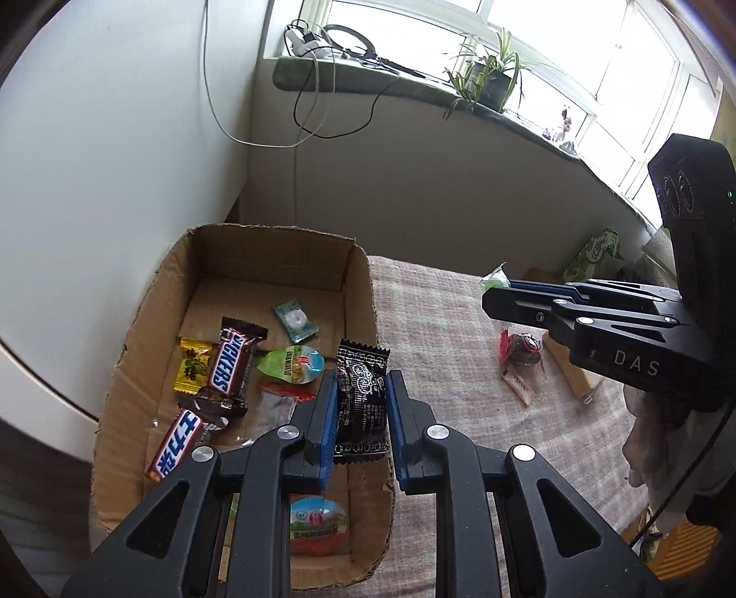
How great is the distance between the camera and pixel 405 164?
596 mm

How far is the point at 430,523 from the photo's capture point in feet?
0.541

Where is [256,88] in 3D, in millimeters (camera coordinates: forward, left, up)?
(432, 220, 455)

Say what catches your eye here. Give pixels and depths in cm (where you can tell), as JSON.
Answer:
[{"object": "brown cardboard box", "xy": [363, 294], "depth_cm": 22.8}, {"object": "window", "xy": [460, 41]}, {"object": "black printed foil snack packet", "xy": [361, 405], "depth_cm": 10.8}]

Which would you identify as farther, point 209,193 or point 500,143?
point 500,143

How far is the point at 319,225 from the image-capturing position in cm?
70.7

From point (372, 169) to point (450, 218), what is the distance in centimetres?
25.4

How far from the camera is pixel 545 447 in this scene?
22.4cm

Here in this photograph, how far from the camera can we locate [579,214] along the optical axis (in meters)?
0.692

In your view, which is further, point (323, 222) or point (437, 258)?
point (437, 258)

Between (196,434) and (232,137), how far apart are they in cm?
50.6

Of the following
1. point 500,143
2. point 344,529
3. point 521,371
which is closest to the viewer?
point 344,529

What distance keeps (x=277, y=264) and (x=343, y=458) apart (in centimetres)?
20.2

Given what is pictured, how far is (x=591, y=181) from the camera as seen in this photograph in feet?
1.953

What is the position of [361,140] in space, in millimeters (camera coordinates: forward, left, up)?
(547, 1, 364)

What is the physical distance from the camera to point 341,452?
10.0 centimetres

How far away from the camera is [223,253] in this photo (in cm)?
24.4

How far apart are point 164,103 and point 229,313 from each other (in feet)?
0.793
